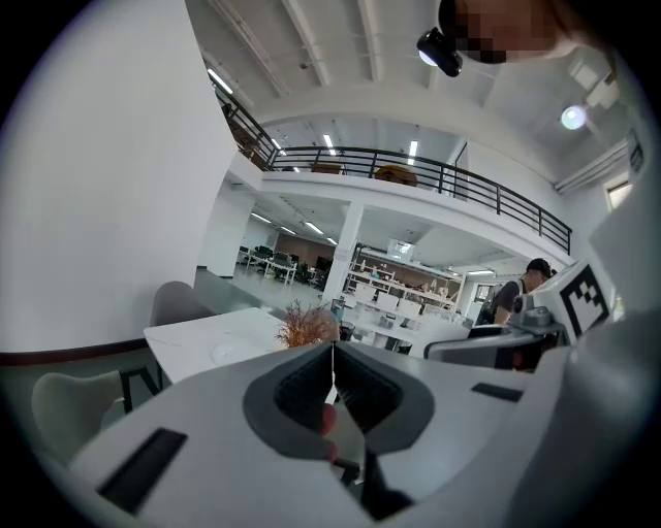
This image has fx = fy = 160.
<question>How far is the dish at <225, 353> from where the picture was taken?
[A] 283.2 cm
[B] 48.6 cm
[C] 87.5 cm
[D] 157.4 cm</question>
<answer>[B]</answer>
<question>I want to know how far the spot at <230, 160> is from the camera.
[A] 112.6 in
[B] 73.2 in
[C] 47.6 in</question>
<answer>[C]</answer>
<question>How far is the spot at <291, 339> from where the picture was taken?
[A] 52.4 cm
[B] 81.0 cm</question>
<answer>[A]</answer>
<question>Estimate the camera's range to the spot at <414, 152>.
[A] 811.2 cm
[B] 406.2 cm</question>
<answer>[B]</answer>
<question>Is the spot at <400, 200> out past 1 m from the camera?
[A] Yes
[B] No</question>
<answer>[A]</answer>
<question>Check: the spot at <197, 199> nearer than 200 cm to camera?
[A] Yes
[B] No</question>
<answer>[A]</answer>
